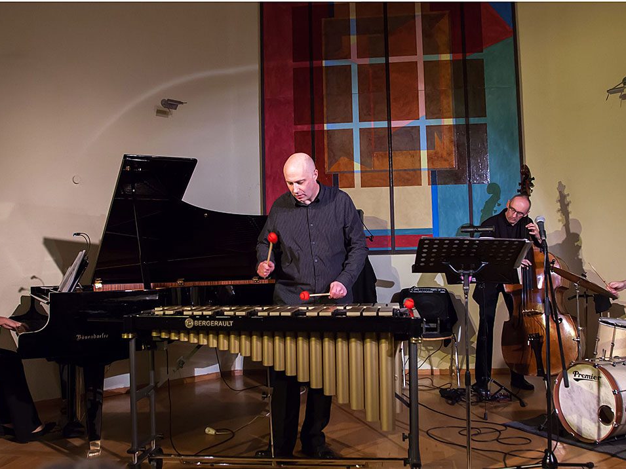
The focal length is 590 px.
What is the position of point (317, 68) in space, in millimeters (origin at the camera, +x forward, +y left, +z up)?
(6267, -51, 1766)

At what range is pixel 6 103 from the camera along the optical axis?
201 inches

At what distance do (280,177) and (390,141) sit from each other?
3.99ft

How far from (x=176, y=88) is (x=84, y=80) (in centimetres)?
91

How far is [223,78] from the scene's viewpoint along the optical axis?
6323 millimetres

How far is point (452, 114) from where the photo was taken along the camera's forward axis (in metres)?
6.02

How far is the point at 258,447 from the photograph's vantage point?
3.62m

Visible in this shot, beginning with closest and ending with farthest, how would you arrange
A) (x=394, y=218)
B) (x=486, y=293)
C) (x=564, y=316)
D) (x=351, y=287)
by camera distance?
(x=351, y=287) < (x=564, y=316) < (x=486, y=293) < (x=394, y=218)

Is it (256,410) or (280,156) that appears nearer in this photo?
(256,410)

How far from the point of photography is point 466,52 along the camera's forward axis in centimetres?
604

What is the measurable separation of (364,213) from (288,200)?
2835mm

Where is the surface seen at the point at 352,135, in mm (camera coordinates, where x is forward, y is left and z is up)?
(6163, -414, 1033)

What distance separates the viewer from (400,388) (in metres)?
3.07

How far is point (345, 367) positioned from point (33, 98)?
4038 mm

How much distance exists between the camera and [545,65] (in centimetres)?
585

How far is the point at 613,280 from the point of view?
5.53 metres

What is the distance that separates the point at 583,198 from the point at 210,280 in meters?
3.65

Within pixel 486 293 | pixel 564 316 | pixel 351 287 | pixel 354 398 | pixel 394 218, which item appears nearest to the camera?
pixel 354 398

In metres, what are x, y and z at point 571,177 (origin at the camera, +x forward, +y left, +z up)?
(5.73, -2.55, 0.56)

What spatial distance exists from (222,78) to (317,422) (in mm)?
4190

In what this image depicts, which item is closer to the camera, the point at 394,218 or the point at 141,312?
the point at 141,312

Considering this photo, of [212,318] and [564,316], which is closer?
[212,318]

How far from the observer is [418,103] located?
20.0 ft
